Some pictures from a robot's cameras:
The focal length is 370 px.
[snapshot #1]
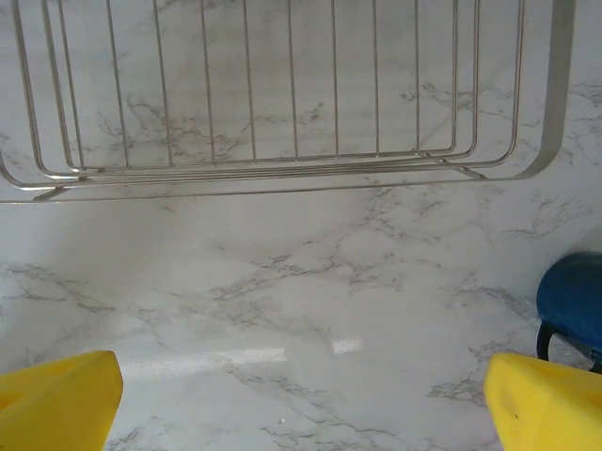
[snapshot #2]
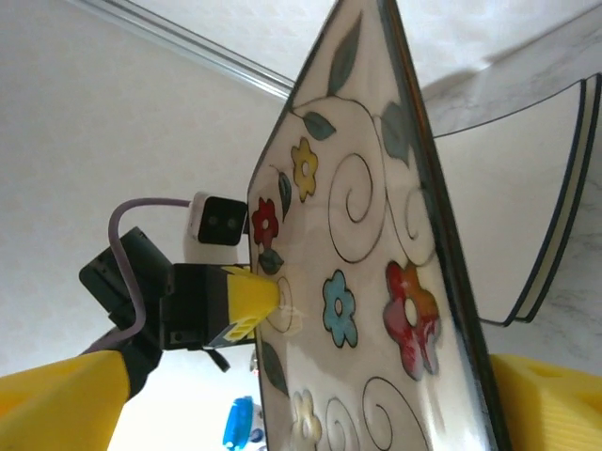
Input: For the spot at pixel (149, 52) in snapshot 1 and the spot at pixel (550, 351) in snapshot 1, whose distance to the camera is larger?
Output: the spot at pixel (550, 351) in snapshot 1
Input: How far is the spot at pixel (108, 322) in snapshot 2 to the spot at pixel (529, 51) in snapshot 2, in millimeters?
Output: approximately 790 mm
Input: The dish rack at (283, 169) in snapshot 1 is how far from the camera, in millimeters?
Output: approximately 293 mm
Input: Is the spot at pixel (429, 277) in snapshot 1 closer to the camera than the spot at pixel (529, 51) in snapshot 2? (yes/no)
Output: yes
